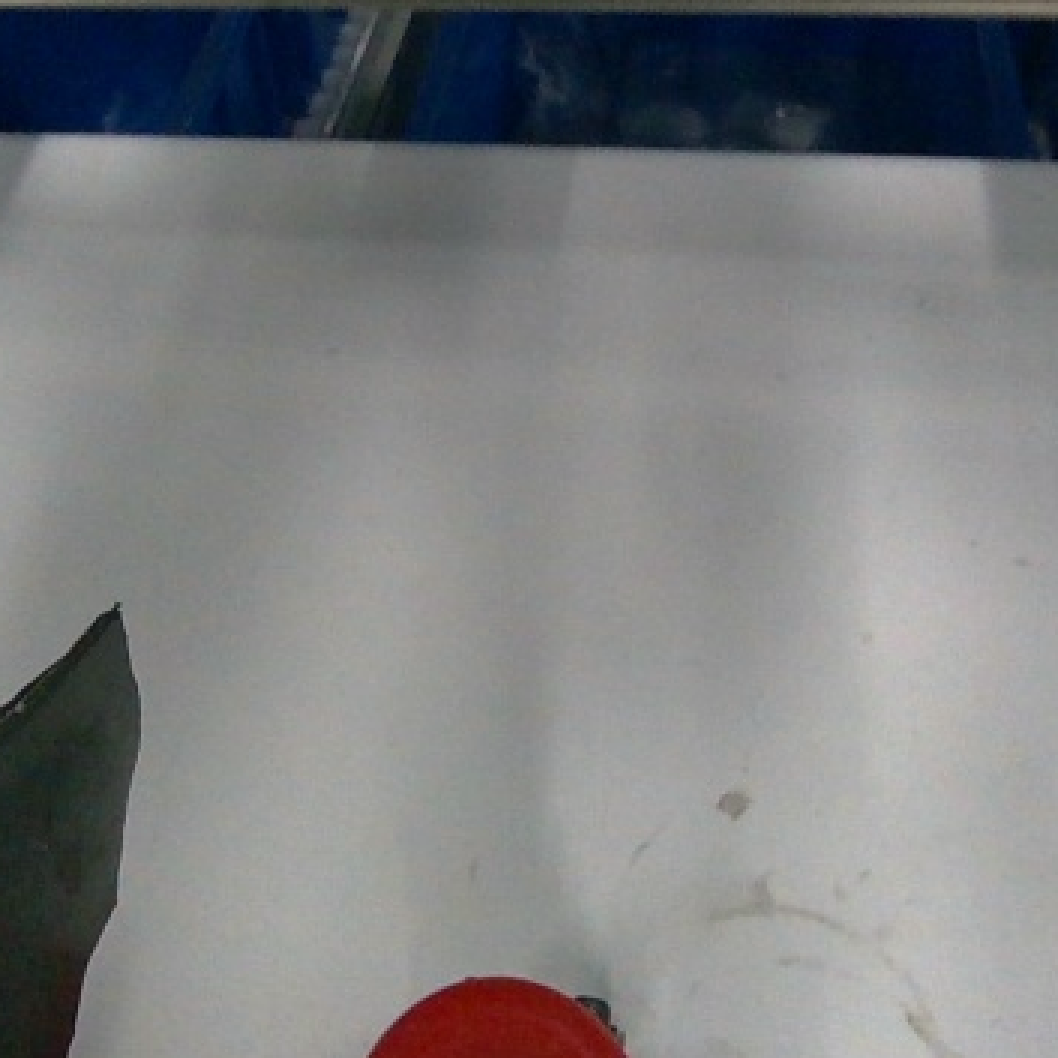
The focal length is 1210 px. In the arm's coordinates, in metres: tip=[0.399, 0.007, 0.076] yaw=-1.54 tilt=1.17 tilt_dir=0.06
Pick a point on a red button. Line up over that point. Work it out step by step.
Red button: at (493, 1047)
Spot straight below the gripper: (646, 1005)
Gap right in the picture ≈ -0.019 m
Gap up in the picture ≈ -0.016 m
Picture right, in the arm's axes = (cos(yaw), sin(yaw)) = (cos(-1.54), sin(-1.54)) = (0.031, -1.000)
Picture up, in the arm's axes = (-sin(yaw), cos(yaw)) = (1.000, 0.031)
Move = gap right × picture right + gap up × picture up = -0.019 × (0.031, -1.000) + (-0.016) × (1.000, 0.031) = (-0.017, 0.019) m
Target = tip + move = (0.399, 0.007) + (-0.017, 0.019) = (0.382, 0.026) m
Distance to move = √((-0.017)² + 0.019²) = 0.025 m
Lined up to begin with (within 0.02 m)? 0.025 ≥ 0.02, so no
